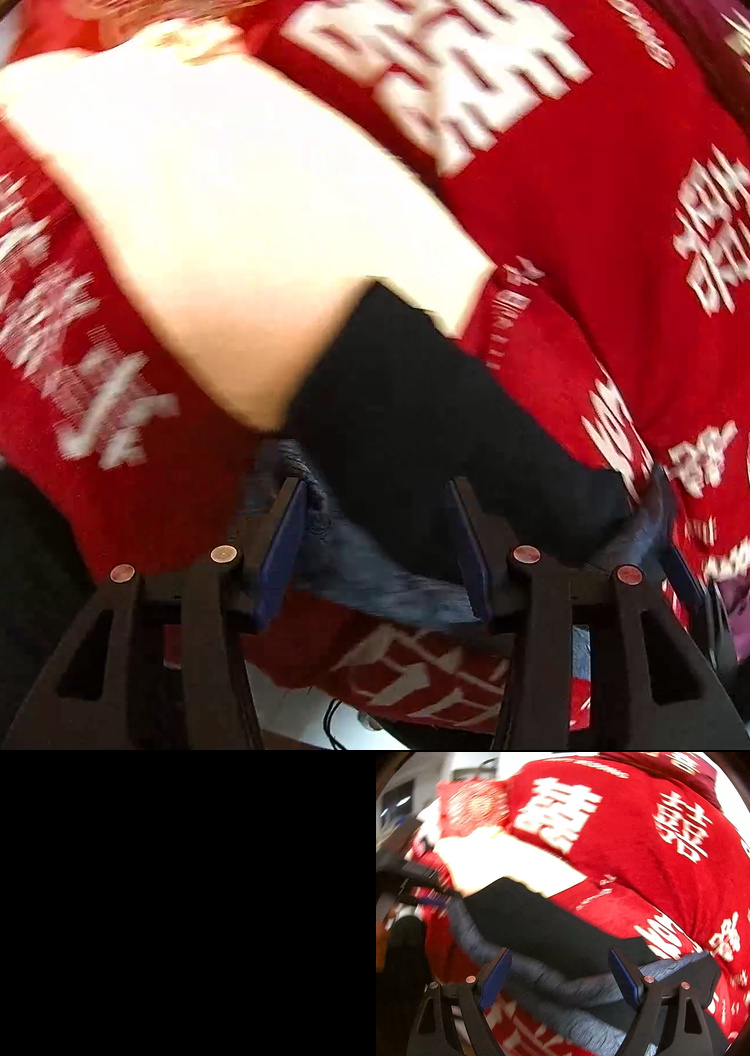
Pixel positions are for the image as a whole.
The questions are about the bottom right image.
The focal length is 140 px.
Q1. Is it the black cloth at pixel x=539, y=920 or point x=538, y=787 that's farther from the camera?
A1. point x=538, y=787

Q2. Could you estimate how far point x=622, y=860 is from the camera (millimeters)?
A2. 456 mm

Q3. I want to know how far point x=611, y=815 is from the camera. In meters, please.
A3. 0.434 m

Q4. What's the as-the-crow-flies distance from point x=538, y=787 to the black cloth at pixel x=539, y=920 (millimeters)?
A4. 719 mm

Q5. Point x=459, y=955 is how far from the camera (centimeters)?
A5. 20.1 cm

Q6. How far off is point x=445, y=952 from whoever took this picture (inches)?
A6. 7.6 in

